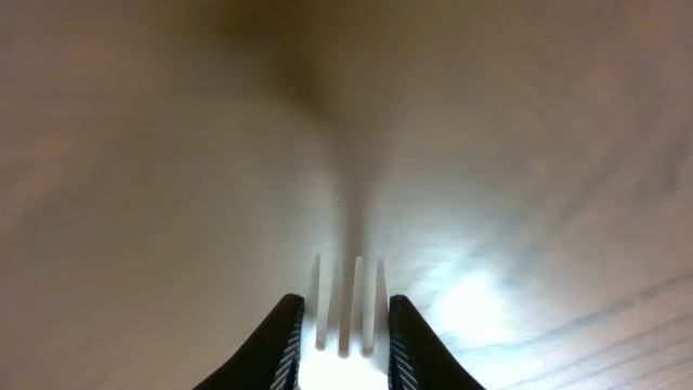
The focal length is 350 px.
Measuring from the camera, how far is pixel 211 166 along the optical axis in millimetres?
156

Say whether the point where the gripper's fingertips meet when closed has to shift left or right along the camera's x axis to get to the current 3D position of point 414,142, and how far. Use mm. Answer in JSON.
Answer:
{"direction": "right", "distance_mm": 30}

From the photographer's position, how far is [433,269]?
0.550ft

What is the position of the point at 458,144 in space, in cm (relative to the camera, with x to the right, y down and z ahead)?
(4.8, -2.1, 14.7)

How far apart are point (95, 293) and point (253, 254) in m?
0.090

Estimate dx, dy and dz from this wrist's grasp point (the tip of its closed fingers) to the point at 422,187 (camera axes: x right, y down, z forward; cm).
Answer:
(3.5, -3.7, 6.0)

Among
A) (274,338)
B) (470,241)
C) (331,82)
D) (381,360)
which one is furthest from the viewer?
(381,360)

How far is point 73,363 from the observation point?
0.200 m

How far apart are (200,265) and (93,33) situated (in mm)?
110

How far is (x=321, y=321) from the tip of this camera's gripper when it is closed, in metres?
0.093

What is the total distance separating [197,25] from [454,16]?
0.099 metres

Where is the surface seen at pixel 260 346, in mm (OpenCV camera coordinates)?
(-15, 28, 64)

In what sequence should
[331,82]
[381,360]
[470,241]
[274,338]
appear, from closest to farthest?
[274,338] → [331,82] → [470,241] → [381,360]

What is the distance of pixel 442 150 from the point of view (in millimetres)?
148

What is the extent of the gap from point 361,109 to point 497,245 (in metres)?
0.088

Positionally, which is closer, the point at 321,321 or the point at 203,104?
the point at 203,104

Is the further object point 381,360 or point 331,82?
point 381,360

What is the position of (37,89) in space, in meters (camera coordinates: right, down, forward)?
(-0.130, -0.044, 0.148)

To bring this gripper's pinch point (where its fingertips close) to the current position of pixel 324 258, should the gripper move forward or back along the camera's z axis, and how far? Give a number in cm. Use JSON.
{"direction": "forward", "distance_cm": 7.4}

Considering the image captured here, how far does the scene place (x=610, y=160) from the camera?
14.6cm

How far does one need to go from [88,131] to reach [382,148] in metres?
0.130

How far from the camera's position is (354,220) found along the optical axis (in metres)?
0.161

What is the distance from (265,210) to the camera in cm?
16.2

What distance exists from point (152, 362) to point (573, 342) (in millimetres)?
228

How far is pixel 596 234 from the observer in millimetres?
158

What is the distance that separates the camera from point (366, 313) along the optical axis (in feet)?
0.585

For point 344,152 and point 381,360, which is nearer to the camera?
point 344,152
